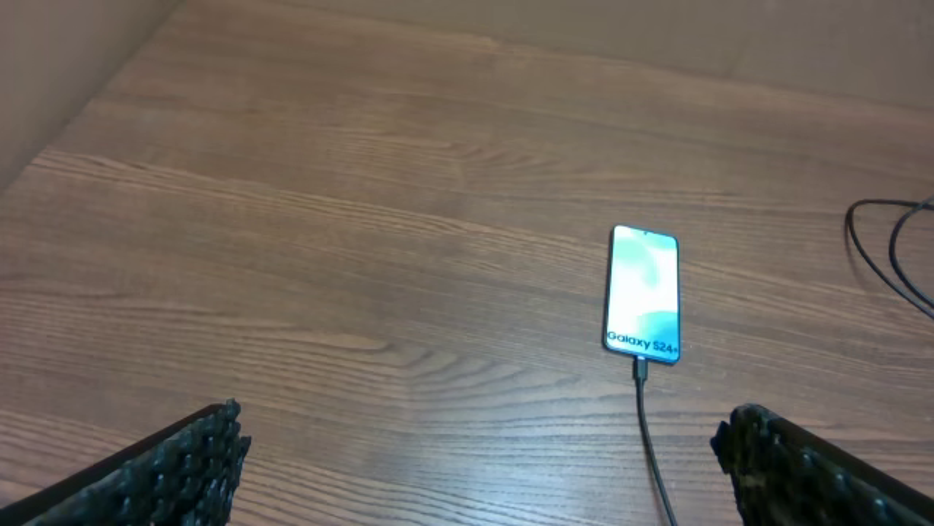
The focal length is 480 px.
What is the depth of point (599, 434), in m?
0.42
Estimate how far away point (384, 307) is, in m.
0.47
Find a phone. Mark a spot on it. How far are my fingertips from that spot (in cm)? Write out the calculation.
Where the fingertips would meet: at (463, 431), depth ≈ 9.5 cm
Phone: at (644, 294), depth ≈ 49.8 cm
Forward = object depth − fingertip depth = 49.8 − 9.5 = 40.3 cm
Right of the fingertips ≈ 18.6 cm
Down from the fingertips ≈ -0.2 cm
Distance = √(forward² + right² + down²) = √(40.3² + 18.6² + (-0.2)²) = 44.4 cm
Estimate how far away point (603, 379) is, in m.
0.45
